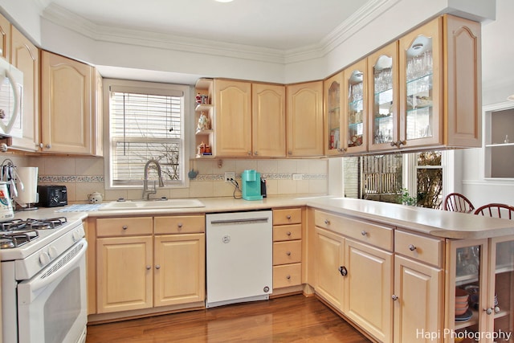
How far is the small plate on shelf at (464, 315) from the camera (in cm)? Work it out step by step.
Edges: (455, 320), (472, 312)
Physical size ≈ 10.1 cm
Apparent size = √((472 − 455)² + (320 − 312)²) = 19 px
Focal length ≈ 280 px
Depth = focal length × physical size / apparent size = 280 × 10.1 / 19 = 148.8 cm
